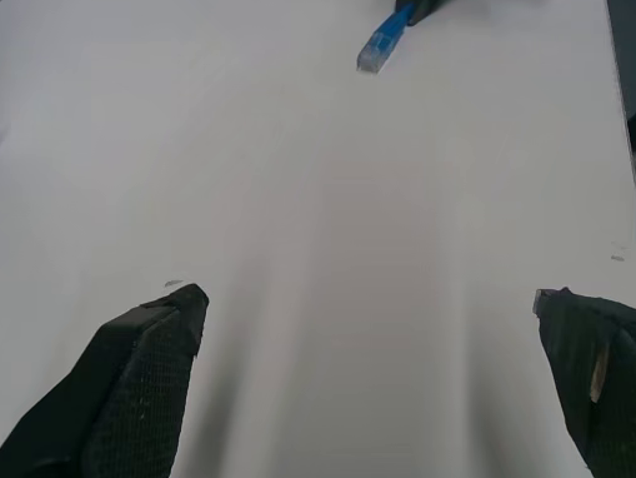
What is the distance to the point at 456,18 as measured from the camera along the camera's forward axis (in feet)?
0.86

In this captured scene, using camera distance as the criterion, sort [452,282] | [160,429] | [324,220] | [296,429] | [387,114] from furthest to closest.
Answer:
[387,114]
[324,220]
[452,282]
[296,429]
[160,429]

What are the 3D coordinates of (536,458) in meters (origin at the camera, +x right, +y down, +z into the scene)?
(0.061, 0.061, 0.131)

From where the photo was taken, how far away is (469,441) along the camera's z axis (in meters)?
0.14

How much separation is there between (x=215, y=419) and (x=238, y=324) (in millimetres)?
32

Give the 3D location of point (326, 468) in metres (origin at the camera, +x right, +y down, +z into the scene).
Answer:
(0.002, 0.065, 0.135)

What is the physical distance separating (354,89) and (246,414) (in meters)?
0.16

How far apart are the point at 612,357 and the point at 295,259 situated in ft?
0.40

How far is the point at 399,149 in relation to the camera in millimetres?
210

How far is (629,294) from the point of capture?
6.21 inches

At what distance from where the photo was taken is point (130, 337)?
0.241 ft

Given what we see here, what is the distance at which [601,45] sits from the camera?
0.24 m

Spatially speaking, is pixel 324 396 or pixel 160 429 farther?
pixel 324 396

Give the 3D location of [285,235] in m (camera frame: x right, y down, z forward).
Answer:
(-0.012, -0.001, 0.188)

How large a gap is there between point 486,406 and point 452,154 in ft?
0.35

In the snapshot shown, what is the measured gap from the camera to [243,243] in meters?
0.19

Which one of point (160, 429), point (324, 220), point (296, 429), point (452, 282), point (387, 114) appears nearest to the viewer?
point (160, 429)

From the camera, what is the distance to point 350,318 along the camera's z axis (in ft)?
0.54

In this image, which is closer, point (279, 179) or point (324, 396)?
point (324, 396)

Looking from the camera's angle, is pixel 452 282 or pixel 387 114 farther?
pixel 387 114

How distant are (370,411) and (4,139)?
0.22m

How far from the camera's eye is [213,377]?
15.6 cm

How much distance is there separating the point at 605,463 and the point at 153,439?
0.07 metres
